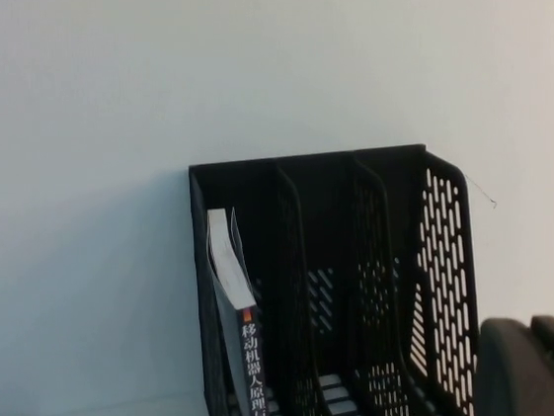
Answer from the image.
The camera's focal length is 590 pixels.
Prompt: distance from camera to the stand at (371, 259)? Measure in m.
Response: It's 0.594 meters away.

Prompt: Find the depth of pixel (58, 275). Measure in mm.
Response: I'd say 610 millimeters.

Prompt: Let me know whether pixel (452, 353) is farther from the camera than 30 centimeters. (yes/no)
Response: Yes.

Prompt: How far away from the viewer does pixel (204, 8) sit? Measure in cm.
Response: Depth: 55.4 centimeters.

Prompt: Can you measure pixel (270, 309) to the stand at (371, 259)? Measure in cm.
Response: approx 12.8 centimeters

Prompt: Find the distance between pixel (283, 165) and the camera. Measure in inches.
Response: Maybe 23.5 inches.

